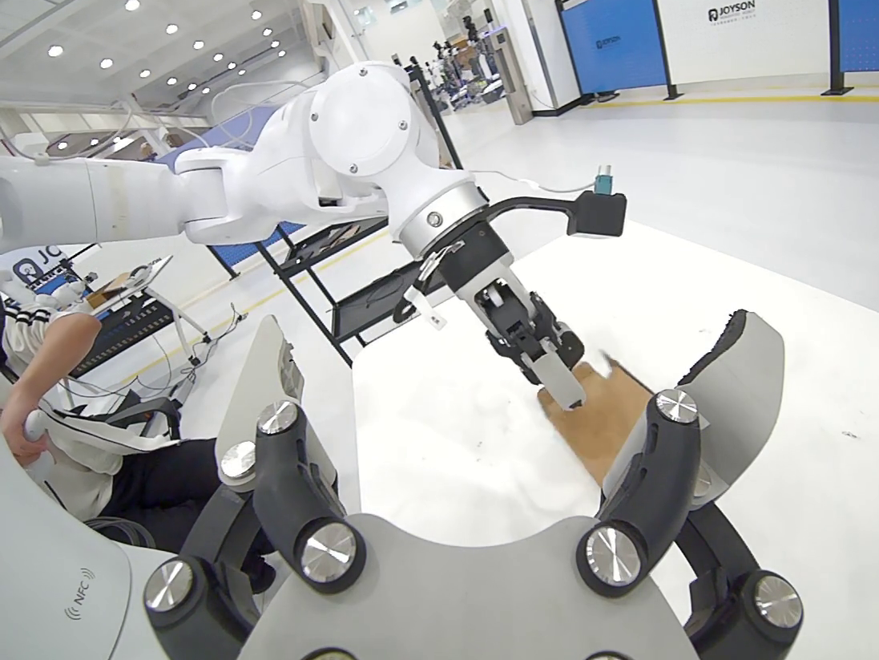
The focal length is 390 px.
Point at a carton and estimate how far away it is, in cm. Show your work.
Pixel: (612, 421)
Edges: (565, 441), (640, 384)
Span in the image = sqrt((640 - 565)**2 + (441 - 384)**2) = 94 px
Actual span ~ 10.7 cm
Distance = focal length * actual span / span in the image = 390 * 10.7 / 94 = 44.4 cm
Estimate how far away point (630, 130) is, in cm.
323.7
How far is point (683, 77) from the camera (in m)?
3.24
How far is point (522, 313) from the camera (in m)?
0.27
